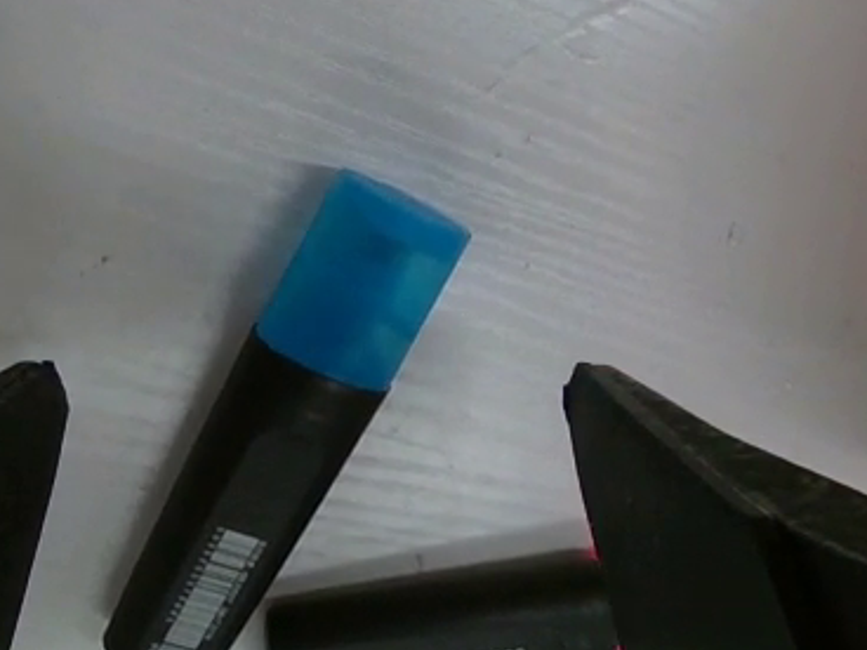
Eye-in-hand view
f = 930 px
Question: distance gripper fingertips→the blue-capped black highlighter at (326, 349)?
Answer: About 0.7 centimeters straight-line.

